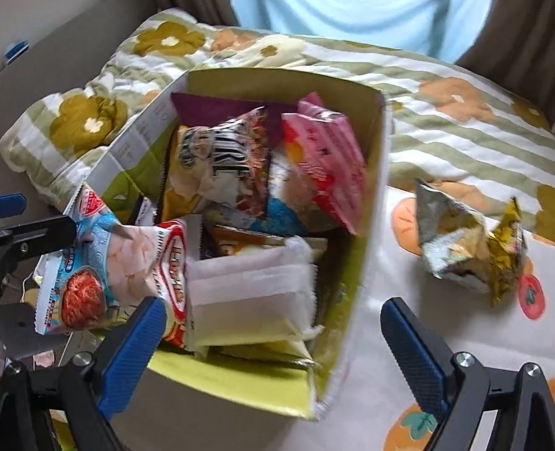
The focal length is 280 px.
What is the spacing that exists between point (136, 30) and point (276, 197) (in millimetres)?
1251

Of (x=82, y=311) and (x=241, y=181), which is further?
(x=241, y=181)

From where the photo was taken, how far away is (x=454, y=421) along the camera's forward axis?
46 millimetres

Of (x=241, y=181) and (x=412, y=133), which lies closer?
(x=241, y=181)

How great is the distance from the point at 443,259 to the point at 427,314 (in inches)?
2.83

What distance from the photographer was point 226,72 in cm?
29.4

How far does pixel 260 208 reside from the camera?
0.237 meters

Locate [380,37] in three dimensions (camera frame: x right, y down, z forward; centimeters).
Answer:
(50.5, -91.2, 106.3)

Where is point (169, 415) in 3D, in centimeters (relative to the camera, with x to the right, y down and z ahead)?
(-10.3, 18.4, 20.9)

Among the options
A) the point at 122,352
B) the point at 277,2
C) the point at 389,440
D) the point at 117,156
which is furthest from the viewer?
the point at 277,2

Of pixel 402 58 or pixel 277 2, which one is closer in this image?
pixel 402 58

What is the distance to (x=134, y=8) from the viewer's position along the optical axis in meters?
0.913

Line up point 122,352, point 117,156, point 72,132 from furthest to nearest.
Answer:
point 72,132, point 117,156, point 122,352

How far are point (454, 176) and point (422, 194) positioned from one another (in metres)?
0.416

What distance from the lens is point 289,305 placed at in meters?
0.181

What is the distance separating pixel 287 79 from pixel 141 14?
1.301 m

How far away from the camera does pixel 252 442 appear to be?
0.198m

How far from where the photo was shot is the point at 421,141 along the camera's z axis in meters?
0.621

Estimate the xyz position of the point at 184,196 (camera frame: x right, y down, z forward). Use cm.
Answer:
(-8.1, -2.5, 23.0)

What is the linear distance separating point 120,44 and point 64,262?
125.4cm

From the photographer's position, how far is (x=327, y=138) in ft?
0.694

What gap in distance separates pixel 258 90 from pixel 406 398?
366 millimetres

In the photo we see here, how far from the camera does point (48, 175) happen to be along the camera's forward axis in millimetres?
624
